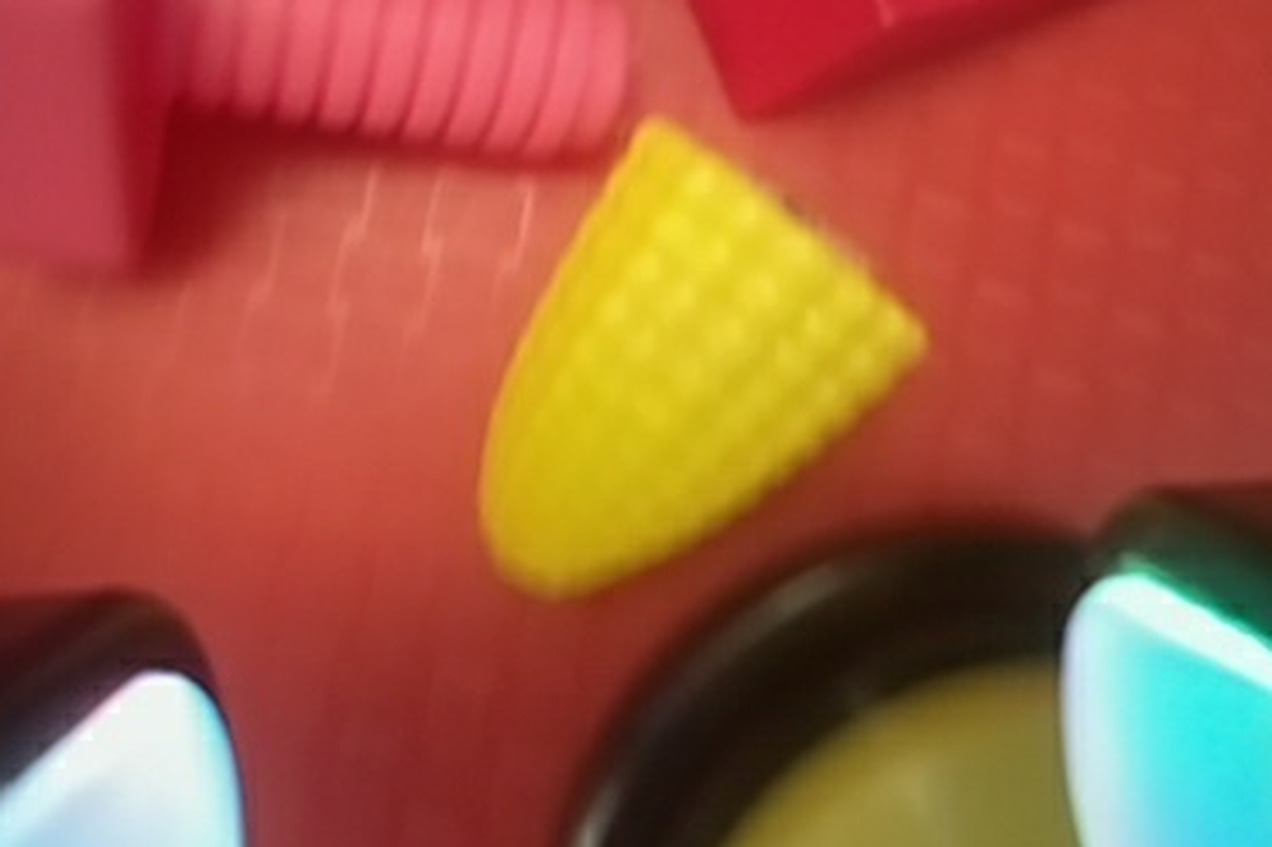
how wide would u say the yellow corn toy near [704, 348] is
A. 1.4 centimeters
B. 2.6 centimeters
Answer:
B. 2.6 centimeters
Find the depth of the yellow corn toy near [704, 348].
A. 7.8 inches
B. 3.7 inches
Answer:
B. 3.7 inches
